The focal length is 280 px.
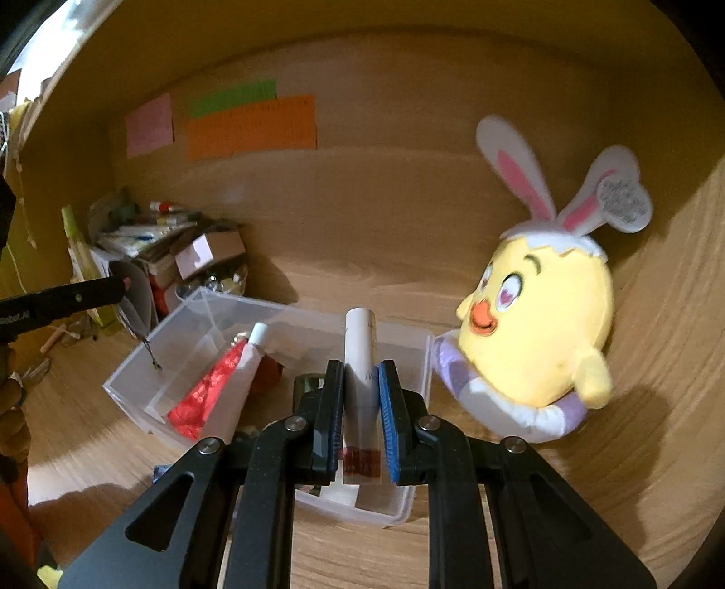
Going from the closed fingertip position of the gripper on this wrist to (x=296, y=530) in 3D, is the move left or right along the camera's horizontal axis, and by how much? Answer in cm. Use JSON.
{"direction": "left", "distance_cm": 4.8}

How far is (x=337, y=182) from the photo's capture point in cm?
29.1

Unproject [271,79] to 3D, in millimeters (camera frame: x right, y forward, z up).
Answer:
(-99, 233, 252)

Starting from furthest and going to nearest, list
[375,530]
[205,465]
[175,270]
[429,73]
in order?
1. [175,270]
2. [429,73]
3. [375,530]
4. [205,465]

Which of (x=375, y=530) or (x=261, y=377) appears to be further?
(x=261, y=377)

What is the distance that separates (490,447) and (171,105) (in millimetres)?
500

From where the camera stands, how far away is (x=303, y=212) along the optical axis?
32.3 centimetres

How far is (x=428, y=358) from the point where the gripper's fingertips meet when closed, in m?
0.101

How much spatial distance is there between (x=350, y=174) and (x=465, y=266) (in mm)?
165

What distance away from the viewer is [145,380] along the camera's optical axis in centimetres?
20.7

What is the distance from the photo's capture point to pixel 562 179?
0.210m

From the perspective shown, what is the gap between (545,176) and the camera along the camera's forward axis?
0.712ft

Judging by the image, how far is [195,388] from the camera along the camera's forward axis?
9.63 inches

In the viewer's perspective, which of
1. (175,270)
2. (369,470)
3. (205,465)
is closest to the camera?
(205,465)

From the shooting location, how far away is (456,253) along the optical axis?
29.9 centimetres

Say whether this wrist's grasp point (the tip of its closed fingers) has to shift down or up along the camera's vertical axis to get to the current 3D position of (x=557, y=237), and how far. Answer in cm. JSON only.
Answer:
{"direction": "up", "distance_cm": 8.4}

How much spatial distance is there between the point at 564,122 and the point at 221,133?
1.306 ft

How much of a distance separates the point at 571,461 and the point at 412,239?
0.984 ft

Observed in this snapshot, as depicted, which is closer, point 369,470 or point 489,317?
point 369,470

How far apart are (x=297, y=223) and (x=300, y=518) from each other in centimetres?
31.5

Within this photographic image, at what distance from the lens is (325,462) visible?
6.8cm

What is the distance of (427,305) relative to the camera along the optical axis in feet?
1.137

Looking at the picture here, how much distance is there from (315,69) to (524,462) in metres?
0.345

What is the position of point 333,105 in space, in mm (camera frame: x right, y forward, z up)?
(-26, 242, 206)

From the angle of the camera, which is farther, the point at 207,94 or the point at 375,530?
the point at 207,94

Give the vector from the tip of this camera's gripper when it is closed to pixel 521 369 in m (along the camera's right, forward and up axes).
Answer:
(0.114, 0.040, -0.012)

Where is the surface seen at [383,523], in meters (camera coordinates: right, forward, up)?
(0.013, 0.113, -0.117)
